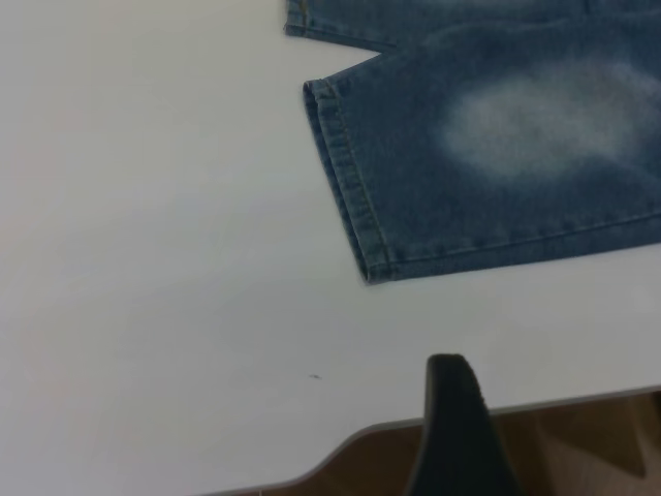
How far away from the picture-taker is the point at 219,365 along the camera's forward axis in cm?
38.0

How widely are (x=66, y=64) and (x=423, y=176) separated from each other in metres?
0.315

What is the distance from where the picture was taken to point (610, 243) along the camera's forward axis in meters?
0.412

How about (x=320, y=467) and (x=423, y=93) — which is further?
(x=423, y=93)

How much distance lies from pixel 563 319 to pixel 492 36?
237mm

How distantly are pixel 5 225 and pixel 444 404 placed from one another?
16.63 inches

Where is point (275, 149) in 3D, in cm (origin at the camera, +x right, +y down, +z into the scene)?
(-4.6, -7.9, 47.0)

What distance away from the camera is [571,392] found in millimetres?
363

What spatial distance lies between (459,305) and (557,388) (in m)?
0.074

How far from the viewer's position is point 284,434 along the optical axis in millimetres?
357

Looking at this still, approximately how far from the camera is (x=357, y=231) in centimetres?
42.5

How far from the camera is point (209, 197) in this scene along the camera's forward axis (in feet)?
1.471

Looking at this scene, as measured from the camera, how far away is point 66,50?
0.539m

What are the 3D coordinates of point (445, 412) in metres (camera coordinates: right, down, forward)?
(0.017, 0.025, 0.102)

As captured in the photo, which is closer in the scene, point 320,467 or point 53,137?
point 320,467

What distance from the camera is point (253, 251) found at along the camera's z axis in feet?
1.387

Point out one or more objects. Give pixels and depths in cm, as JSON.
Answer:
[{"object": "leg hem", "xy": [351, 175], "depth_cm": 45.0}]
